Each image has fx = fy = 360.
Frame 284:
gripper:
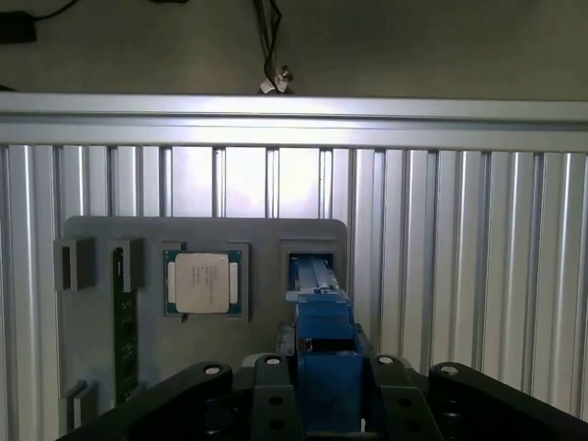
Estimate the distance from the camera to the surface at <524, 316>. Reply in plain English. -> Depth: 0.274 m.
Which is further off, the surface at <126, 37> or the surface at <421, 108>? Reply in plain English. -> The farther one is the surface at <126, 37>.
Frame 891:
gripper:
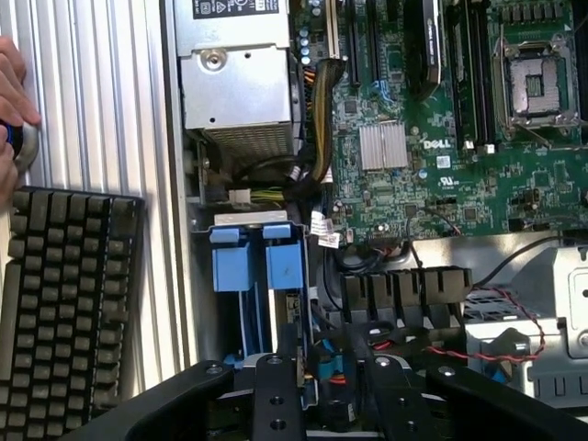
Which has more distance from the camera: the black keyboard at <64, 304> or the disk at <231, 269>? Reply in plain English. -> The black keyboard is deeper.
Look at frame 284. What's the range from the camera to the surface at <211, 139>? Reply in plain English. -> 0.264 m or so.
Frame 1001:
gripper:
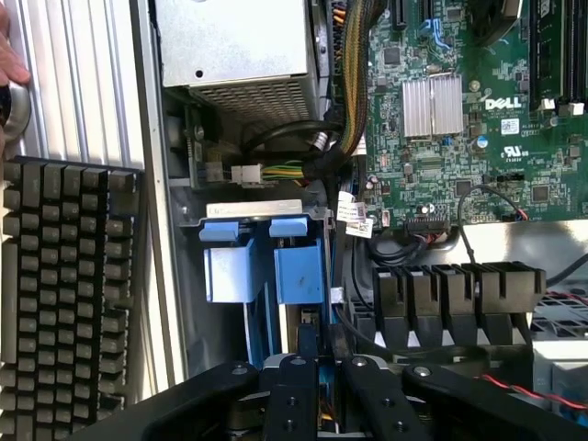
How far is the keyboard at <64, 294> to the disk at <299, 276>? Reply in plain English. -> About 0.262 m, straight-line.
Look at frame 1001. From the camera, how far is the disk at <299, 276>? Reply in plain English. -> Roughly 0.167 m.
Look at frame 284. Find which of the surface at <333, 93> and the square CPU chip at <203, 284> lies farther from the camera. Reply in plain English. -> My answer is the surface at <333, 93>.
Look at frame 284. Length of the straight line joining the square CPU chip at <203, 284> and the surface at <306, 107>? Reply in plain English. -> About 0.146 m.
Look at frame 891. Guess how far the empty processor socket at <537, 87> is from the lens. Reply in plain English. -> 0.355 m from the camera.
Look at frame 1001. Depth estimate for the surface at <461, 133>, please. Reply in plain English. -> Somewhere near 0.283 m.
